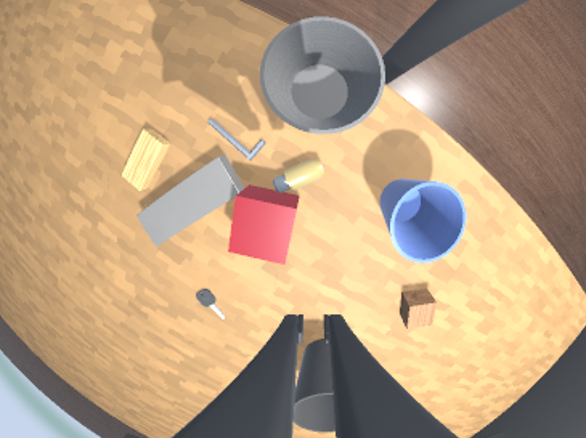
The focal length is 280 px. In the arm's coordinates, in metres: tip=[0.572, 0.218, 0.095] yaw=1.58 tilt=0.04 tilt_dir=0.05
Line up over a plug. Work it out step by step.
Plug: pixel (299, 175)
Where the gripper would land: (312, 215)
Gap right in the image ≈ -0.012 m
Gap up in the image ≈ 0.044 m
Image right, in the arm's axes = (cos(yaw), sin(yaw)) = (cos(1.58), sin(1.58)) = (-0.009, 1.000)
Image up, in the arm's axes = (-sin(yaw), cos(yaw)) = (-1.000, -0.009)
Move = gap right × image right + gap up × image up = -0.012 × (-0.009, 1.000) + 0.044 × (-1.000, -0.009) = (-0.044, -0.012) m
Target = tip + move = (0.572, 0.218) + (-0.044, -0.012) = (0.528, 0.206) m
Distance to move = √((-0.044)² + (-0.012)²) = 0.046 m
Lined up to begin with (within 0.02 m)? 0.046 ≥ 0.02, so no
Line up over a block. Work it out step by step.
Block: pixel (262, 223)
Where the gripper would land: (312, 215)
Gap right in the image ≈ -0.042 m
Gap up in the image ≈ 0.007 m, ignoring height (the point only appears below the landing spot because of the viewpoint)
Image right, in the arm's axes = (cos(yaw), sin(yaw)) = (cos(1.58), sin(1.58)) = (-0.009, 1.000)
Image up, in the arm's axes = (-sin(yaw), cos(yaw)) = (-1.000, -0.009)
Move = gap right × image right + gap up × image up = -0.042 × (-0.009, 1.000) + 0.007 × (-1.000, -0.009) = (-0.007, -0.042) m
Target = tip + move = (0.572, 0.218) + (-0.007, -0.042) = (0.565, 0.176) m
Distance to move = √((-0.007)² + (-0.042)²) = 0.043 m
Lined up to begin with (within 0.02 m)? 0.043 ≥ 0.02, so no
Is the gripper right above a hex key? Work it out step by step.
Hex key: pixel (236, 143)
Where the gripper would land: (312, 215)
Gap right in the image ≈ -0.073 m
Gap up in the image ≈ 0.075 m
Image right, in the arm's axes = (cos(yaw), sin(yaw)) = (cos(1.58), sin(1.58)) = (-0.009, 1.000)
Image up, in the arm's axes = (-sin(yaw), cos(yaw)) = (-1.000, -0.009)
Move = gap right × image right + gap up × image up = -0.073 × (-0.009, 1.000) + 0.075 × (-1.000, -0.009) = (-0.074, -0.074) m
Target = tip + move = (0.572, 0.218) + (-0.074, -0.074) = (0.498, 0.144) m
Distance to move = √((-0.074)² + (-0.074)²) = 0.105 m
Lined up (within 0.02 m)? 0.105 ≥ 0.02, so no
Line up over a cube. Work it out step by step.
Cube: pixel (418, 308)
Where the gripper would land: (312, 215)
Gap right in the image ≈ 0.117 m
Gap up in the image ≈ -0.100 m
Image right, in the arm's axes = (cos(yaw), sin(yaw)) = (cos(1.58), sin(1.58)) = (-0.009, 1.000)
Image up, in the arm's axes = (-sin(yaw), cos(yaw)) = (-1.000, -0.009)
Move = gap right × image right + gap up × image up = 0.117 × (-0.009, 1.000) + (-0.100) × (-1.000, -0.009) = (0.099, 0.118) m
Target = tip + move = (0.572, 0.218) + (0.099, 0.118) = (0.671, 0.336) m
Distance to move = √(0.099² + 0.118²) = 0.154 m
Lined up to begin with (within 0.02 m)? 0.154 ≥ 0.02, so no
